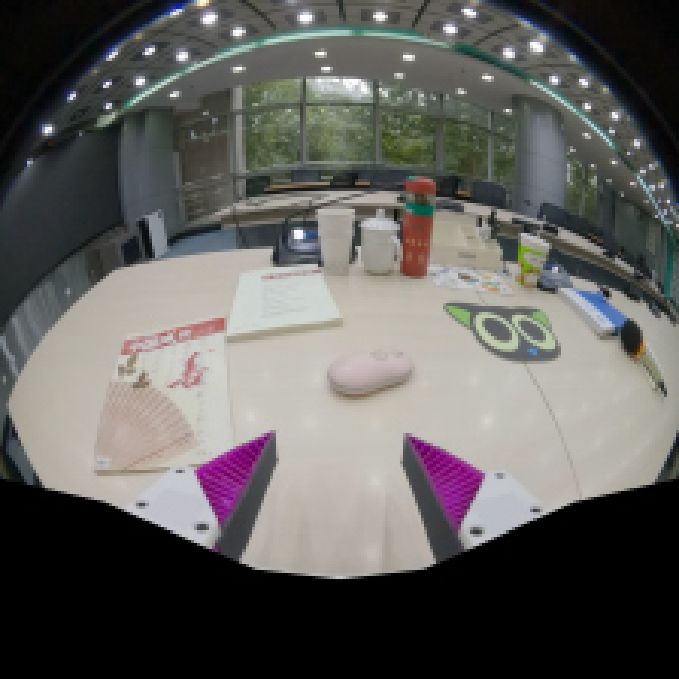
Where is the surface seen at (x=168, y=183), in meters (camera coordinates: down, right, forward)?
(-2.972, -3.287, 3.566)

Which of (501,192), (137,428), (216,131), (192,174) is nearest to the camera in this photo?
(137,428)

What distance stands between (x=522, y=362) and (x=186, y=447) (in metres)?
0.466

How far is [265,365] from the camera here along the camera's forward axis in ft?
1.129

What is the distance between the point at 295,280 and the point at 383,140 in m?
5.046

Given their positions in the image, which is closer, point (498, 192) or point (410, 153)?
point (498, 192)

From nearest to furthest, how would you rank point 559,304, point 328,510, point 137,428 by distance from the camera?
point 328,510 < point 137,428 < point 559,304

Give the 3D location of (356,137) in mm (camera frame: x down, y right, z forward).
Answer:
(-3765, 303, 3906)

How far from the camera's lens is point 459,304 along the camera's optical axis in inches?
18.49

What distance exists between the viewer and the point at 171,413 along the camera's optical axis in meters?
0.266

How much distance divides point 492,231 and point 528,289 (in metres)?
0.197

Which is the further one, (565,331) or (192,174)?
(192,174)

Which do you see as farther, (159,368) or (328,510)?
(159,368)

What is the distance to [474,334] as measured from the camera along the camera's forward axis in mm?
393

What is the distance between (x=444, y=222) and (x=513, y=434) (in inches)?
24.37

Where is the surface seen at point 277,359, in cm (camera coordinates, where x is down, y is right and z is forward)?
(2.8, -8.5, 35.4)

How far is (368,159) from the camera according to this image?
4.181 metres

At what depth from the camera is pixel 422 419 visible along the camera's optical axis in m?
0.271

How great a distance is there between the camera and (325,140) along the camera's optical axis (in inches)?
155.35

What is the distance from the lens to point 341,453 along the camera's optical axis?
0.242 meters

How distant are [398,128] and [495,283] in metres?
5.032

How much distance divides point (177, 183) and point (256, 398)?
5.705 metres

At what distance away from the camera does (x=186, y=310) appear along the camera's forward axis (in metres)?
0.469
